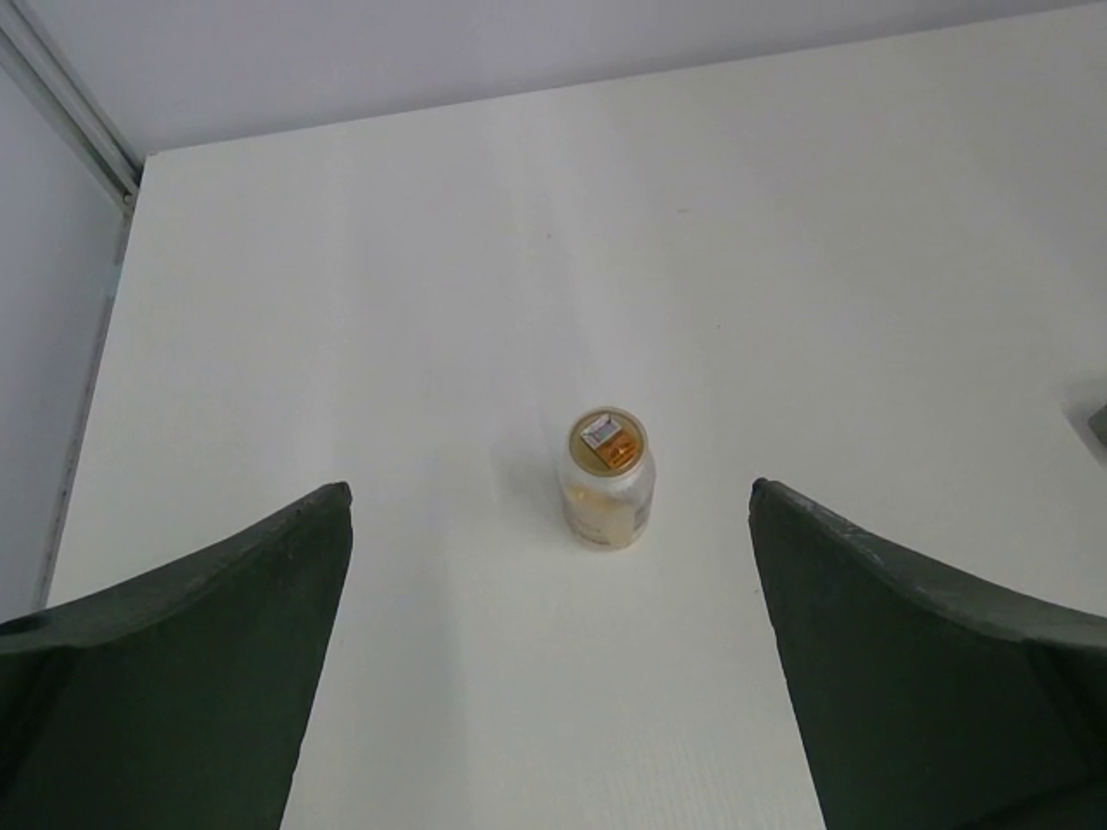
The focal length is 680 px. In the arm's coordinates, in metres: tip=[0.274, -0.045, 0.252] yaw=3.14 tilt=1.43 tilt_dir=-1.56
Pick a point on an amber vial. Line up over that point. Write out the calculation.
Amber vial: pixel (609, 474)
Spot straight below the gripper: (591, 693)
Gap right in the image: about 0.015 m
Gap up in the image: about 0.080 m
Image right, in the arm's axes = (cos(yaw), sin(yaw)) = (cos(3.14), sin(3.14)) = (-1.000, 0.002)
Image up, in the arm's axes = (-sin(yaw), cos(yaw)) = (-0.002, -1.000)
Move = gap right * image right + gap up * image up = 0.015 * (-1.000, 0.002) + 0.080 * (-0.002, -1.000) = (-0.015, -0.080) m
New position = tip + move = (0.274, -0.045) + (-0.015, -0.080) = (0.259, -0.125) m
Distance to move = sqrt((-0.015)^2 + (-0.080)^2) = 0.081 m
Lined up before moving (within 0.02 m)? 0.081 >= 0.02, so no
